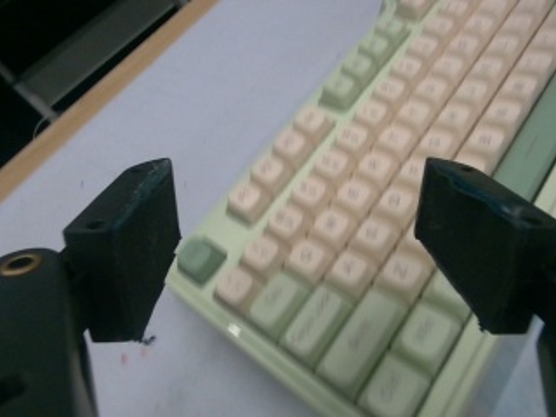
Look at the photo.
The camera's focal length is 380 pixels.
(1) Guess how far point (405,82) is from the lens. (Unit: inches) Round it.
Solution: about 8 in
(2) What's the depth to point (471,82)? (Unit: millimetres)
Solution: about 193 mm
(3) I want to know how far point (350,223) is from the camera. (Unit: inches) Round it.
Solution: about 7 in
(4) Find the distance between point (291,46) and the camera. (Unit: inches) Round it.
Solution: about 13 in
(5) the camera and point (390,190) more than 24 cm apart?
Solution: nope
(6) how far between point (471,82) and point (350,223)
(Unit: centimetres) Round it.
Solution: about 10 cm
